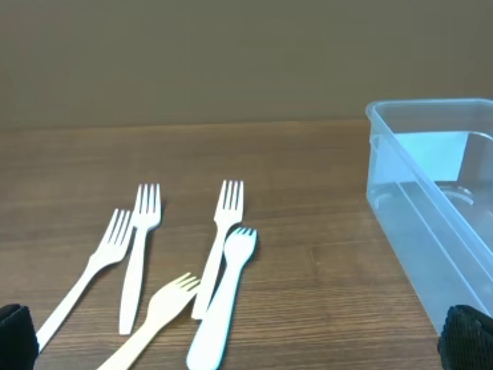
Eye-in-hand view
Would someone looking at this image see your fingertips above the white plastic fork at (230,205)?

no

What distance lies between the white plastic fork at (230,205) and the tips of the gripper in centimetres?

34.5

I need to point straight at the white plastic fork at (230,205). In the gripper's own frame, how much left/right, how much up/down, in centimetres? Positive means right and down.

-1.2, 15.1

